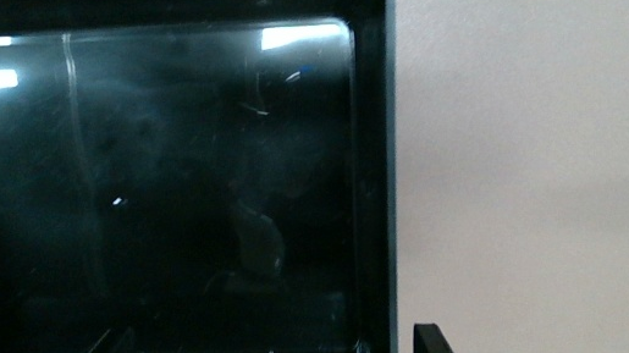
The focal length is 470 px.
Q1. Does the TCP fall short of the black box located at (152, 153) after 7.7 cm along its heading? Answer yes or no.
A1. yes

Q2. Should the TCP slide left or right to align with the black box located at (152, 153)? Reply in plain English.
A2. Horizontally, the black box located at (152, 153) is offset from the gripper to the left.

